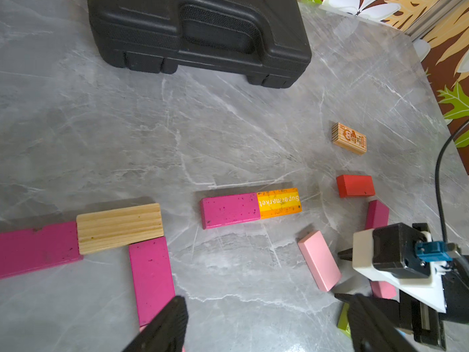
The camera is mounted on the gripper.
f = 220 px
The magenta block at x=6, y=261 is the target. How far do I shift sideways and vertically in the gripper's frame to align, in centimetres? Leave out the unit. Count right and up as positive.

-17.7, -2.5

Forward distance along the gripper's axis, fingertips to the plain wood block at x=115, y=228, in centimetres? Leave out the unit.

8.6

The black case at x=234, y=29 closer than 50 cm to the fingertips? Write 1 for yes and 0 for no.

1

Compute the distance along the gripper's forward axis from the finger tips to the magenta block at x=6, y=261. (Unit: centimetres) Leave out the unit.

5.0

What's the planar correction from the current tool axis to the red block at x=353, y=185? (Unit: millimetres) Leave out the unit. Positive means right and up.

+126, -63

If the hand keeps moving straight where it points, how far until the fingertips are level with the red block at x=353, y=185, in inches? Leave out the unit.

8.9

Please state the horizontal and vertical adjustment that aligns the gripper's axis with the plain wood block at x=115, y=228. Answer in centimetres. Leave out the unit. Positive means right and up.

-12.5, -2.6

